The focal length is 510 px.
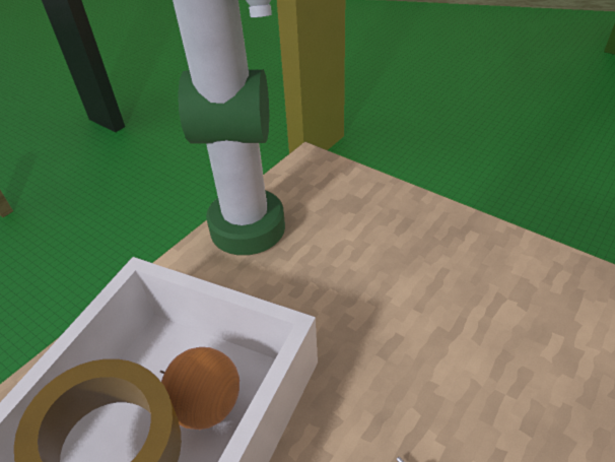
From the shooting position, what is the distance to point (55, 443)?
379 millimetres

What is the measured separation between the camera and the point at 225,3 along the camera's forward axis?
0.43 metres

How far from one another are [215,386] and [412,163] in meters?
1.97

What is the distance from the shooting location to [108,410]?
1.552 feet

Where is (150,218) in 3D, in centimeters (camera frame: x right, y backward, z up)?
(-63.2, -207.7, 4.7)

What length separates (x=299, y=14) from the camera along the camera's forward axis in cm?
183.1

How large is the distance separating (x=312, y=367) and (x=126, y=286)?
0.20 meters

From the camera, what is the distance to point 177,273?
1.633 feet

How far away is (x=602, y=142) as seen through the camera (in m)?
2.32

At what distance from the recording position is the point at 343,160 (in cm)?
74.5

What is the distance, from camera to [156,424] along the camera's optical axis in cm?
36.0

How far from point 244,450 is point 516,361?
0.28m

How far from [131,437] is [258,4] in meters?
0.57

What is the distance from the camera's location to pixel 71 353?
44.7 cm

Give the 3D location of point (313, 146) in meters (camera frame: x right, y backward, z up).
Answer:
(0.008, -0.773, 0.125)

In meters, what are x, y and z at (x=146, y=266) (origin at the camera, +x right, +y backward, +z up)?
(-0.159, -0.506, -0.035)
